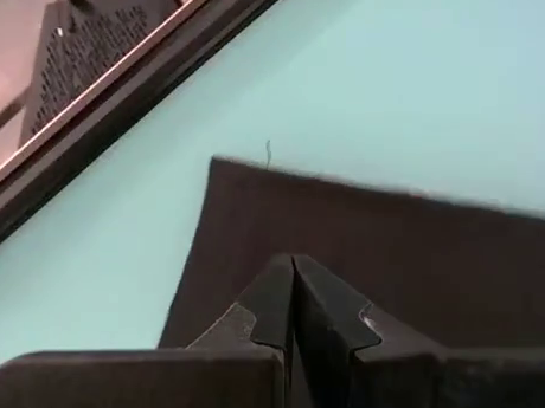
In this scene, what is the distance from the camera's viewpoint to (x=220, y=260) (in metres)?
0.17

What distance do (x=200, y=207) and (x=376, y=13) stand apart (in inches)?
5.17

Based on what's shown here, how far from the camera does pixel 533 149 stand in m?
0.16

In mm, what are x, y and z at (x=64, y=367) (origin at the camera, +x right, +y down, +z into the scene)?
(-19, 15, 34)

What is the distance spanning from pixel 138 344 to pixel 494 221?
0.521 feet

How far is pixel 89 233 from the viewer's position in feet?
0.63

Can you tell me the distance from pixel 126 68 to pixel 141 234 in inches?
3.79

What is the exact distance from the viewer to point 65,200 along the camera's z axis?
201mm

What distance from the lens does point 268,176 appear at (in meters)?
0.18

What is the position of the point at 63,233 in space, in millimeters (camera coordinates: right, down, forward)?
(-110, 16, 195)

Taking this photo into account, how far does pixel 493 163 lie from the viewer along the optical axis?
0.16m

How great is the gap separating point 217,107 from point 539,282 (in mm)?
160

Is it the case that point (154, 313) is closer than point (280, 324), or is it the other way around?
point (280, 324)

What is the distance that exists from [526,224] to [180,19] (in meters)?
0.20

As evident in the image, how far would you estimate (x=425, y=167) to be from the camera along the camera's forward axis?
0.541 ft

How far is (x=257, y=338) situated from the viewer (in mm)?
61

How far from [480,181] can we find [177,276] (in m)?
0.14

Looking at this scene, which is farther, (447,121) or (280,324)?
(447,121)

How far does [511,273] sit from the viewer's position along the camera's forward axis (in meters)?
0.15

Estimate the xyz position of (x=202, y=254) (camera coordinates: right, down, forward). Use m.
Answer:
(-0.033, 0.024, 0.178)
